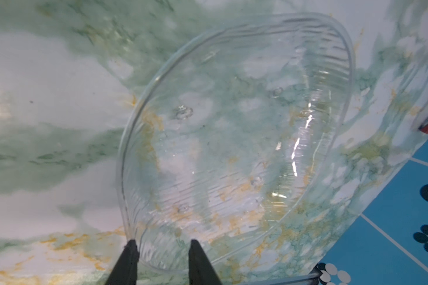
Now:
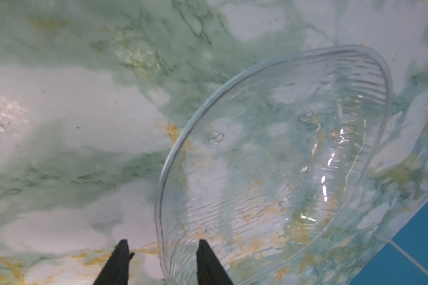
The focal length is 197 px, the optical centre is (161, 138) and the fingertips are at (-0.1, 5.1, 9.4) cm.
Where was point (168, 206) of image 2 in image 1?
[134, 184]
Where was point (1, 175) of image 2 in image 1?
out of view
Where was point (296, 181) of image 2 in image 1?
[269, 159]
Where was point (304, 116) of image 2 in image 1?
[273, 92]
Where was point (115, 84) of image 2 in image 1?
[69, 53]
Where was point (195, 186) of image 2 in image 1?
[165, 164]
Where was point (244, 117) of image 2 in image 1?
[214, 92]
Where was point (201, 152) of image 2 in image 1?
[169, 128]
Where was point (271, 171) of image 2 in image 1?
[244, 148]
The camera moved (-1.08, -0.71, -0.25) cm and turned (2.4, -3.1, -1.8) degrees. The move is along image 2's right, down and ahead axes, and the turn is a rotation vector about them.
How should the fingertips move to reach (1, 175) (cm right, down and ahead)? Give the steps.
In image 1: out of view, so can't triangulate
Depth by eye ≈ 7.8 cm
Right of the camera = (x − centre x) × depth ÷ focal length = (1 − 161) × 7.8 ÷ 197 = -6.3 cm
Down from the camera = (y − centre y) × depth ÷ focal length = (175 − 138) × 7.8 ÷ 197 = 1.5 cm
From the fingertips = (right, down, depth) − fingertips = (-6.3, 1.5, 7.8) − (-0.1, 5.1, 9.4) = (-6.2, -3.6, -1.6) cm
Between the fingers? no
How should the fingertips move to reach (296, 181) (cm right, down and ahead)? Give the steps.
In image 1: (269, 159)
Lens distortion: small
With the camera's turn undone = (269, 159) rotated by (-2.4, 3.1, 1.8) degrees = (283, 172)
Disparity in x = 283 − 296 = -13 px
Pixels from centre = 283 − 161 = 122 px
Depth = (focal length × move right − pixels from centre × move ahead) ÷ disparity = (197 × (-1.08) − 122 × (-0.25)) ÷ (-13) = (-212.76 − (-30.5)) ÷ (-13) = -182.26 ÷ (-13) = 14.0 cm
Right of the camera ≈ 9.6 cm
Down from the camera ≈ 2.9 cm
From the fingertips = (right, down, depth) − fingertips = (9.6, 2.9, 14.0) − (-0.1, 5.1, 9.4) = (9.7, -2.2, 4.6) cm
Between the fingers? no
